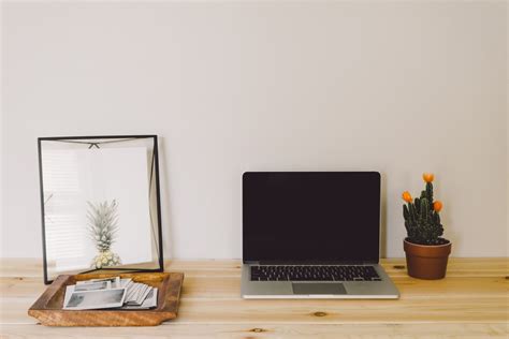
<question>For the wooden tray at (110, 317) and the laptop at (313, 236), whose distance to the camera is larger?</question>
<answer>the laptop</answer>
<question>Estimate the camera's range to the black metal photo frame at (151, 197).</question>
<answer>approximately 1.64 m</answer>
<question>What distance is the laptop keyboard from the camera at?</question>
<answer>approximately 1.56 m</answer>
